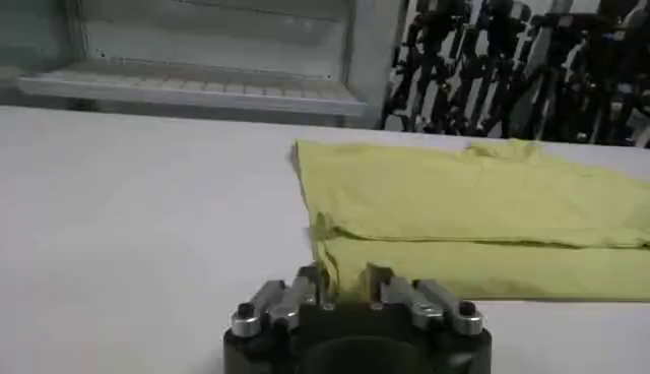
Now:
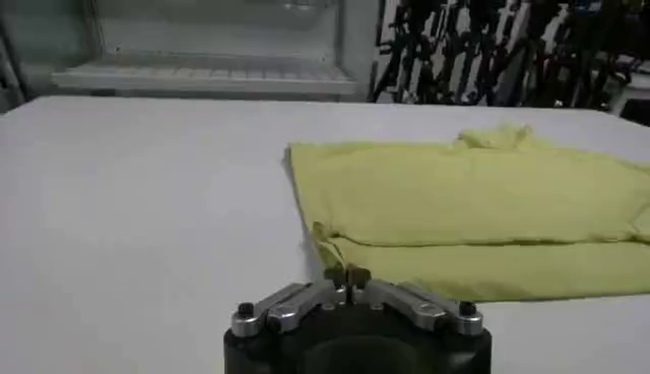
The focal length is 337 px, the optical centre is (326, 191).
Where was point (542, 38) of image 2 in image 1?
[563, 65]
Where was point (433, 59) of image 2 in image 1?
[450, 82]
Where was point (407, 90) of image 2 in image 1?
[420, 115]
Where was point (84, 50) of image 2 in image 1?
[62, 54]
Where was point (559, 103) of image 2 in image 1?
[582, 135]
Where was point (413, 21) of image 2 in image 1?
[429, 41]
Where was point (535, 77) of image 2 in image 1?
[554, 107]
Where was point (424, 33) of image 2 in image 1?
[440, 54]
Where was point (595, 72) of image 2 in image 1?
[618, 104]
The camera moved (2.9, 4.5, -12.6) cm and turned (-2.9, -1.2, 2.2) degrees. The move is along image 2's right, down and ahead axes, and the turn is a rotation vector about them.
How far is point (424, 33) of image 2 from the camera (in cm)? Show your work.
Match in image 1: (440, 54)
Lens distortion: small
With the camera's turn undone = (440, 54) rotated by (2.9, 1.2, -2.2) degrees = (445, 28)
Shift in x = 445 - 424 = 21 px
Pixels from centre = 445 - 326 = 119 px
Depth = (focal length * move right - pixels from centre * move ahead) / shift = (337 * 2.9 - 119 * (-12.6)) / 21 = (977.3 - (-1499.4)) / 21 = 2476.7 / 21 = 117.9 cm
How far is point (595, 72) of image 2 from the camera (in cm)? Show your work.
Match in image 1: (618, 104)
Lens distortion: small
With the camera's turn undone = (618, 104) rotated by (2.9, 1.2, -2.2) degrees = (631, 72)
Shift in x = 631 - 595 = 36 px
Pixels from centre = 631 - 326 = 305 px
Depth = (focal length * move right - pixels from centre * move ahead) / shift = (337 * 2.9 - 305 * (-12.6)) / 36 = (977.3 - (-3843)) / 36 = 4820.3 / 36 = 133.9 cm
